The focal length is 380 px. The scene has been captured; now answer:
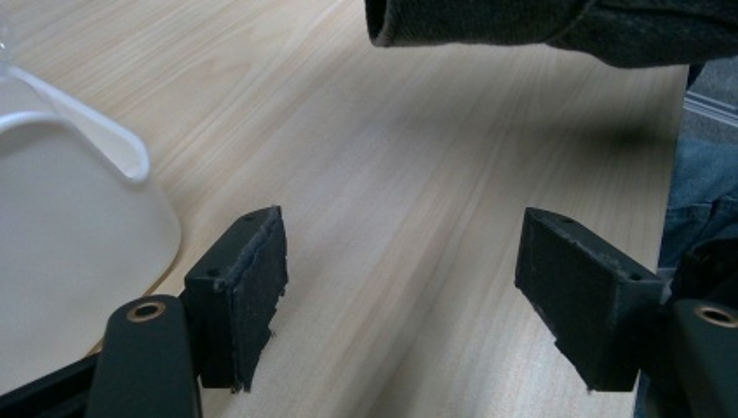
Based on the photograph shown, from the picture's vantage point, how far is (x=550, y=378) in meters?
0.142

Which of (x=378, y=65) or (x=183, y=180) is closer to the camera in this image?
(x=183, y=180)

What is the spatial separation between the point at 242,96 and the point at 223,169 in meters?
0.052

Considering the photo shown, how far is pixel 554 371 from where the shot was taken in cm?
14.3

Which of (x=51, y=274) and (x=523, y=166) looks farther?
(x=523, y=166)

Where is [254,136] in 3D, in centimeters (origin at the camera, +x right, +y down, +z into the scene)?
(-6.0, -3.8, 19.8)

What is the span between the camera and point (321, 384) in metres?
0.138

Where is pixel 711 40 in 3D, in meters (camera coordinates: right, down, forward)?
(0.132, -0.065, 0.146)

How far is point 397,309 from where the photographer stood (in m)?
0.154

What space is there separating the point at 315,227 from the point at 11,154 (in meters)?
0.107

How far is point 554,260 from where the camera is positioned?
0.086 metres

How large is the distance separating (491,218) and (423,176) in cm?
3.8

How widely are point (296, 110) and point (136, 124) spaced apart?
0.085 m

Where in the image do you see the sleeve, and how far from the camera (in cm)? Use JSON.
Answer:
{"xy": [559, 26], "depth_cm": 14.1}

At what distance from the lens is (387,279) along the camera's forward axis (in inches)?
6.31

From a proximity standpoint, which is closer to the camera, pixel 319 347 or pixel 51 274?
pixel 51 274

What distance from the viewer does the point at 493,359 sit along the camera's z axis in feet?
0.475

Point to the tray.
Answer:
(70, 253)

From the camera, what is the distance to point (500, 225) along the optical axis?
176 millimetres
